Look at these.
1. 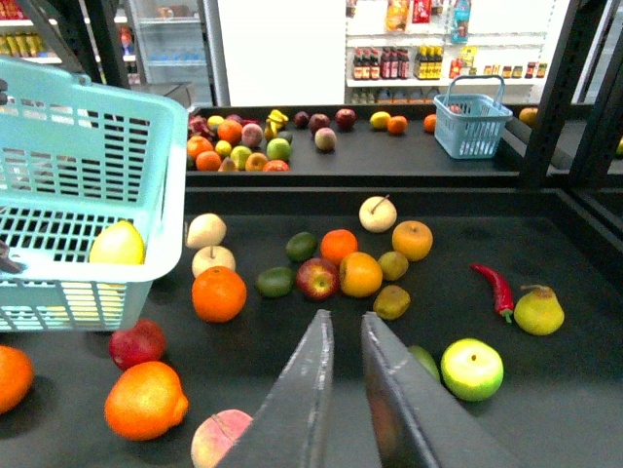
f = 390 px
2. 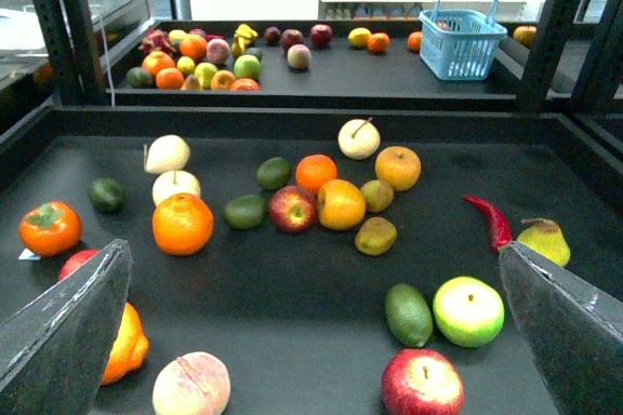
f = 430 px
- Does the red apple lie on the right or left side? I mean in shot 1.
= left
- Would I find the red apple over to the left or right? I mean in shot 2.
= right
